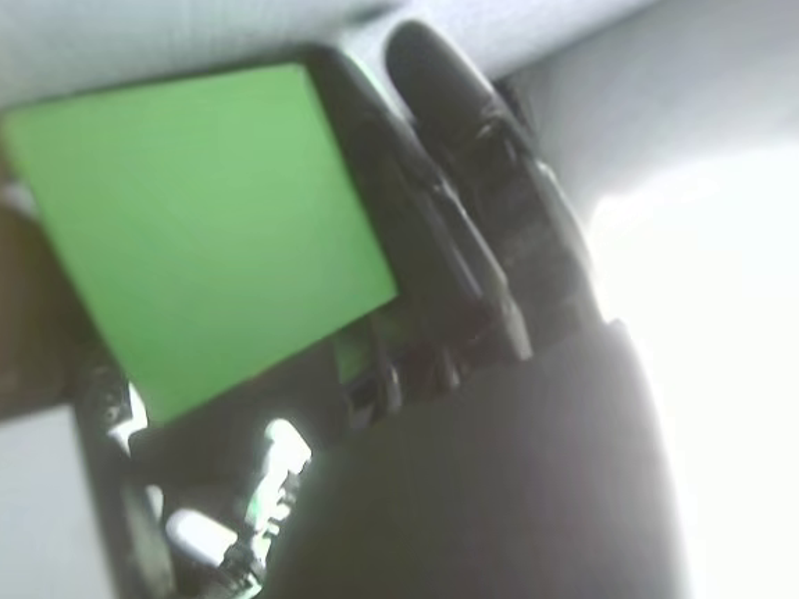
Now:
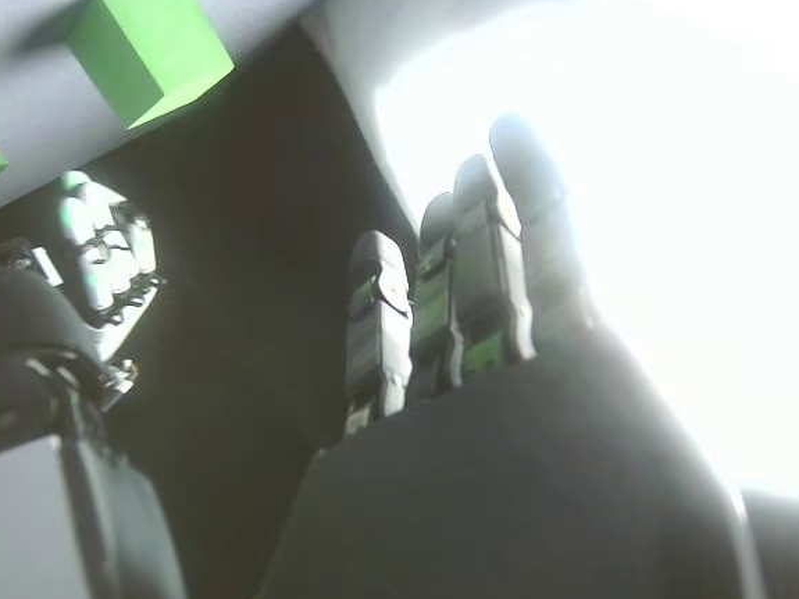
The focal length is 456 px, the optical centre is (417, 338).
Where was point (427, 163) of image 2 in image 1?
[652, 308]
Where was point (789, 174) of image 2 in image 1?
out of view
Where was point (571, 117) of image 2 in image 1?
out of view
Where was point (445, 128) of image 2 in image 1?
[707, 276]
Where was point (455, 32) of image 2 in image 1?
[795, 143]
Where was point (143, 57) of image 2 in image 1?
[94, 301]
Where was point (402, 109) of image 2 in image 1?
[634, 228]
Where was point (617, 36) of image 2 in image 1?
out of view
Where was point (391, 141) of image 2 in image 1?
[599, 262]
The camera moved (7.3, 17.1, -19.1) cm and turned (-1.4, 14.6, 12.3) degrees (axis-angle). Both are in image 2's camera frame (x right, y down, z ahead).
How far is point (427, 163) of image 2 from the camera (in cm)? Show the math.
Same point in image 1: (652, 308)
Lens distortion: small
Without the rotation = (652, 308) rotated by (1.4, -14.6, -12.3) degrees = (509, 266)
Shift in y = 266 - 163 = 103 px
Pixels from centre = 266 - 338 = -72 px
Depth = (focal length * move down - pixels from centre * move ahead) / shift = (456 * 17.1 - (-72) * (-19.1)) / 103 = (7797.6 - 1375.2) / 103 = 6422.4 / 103 = 62.4 cm
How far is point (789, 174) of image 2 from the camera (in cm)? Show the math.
Same point in image 1: out of view, so can't triangulate
Depth ~ 38.1 cm
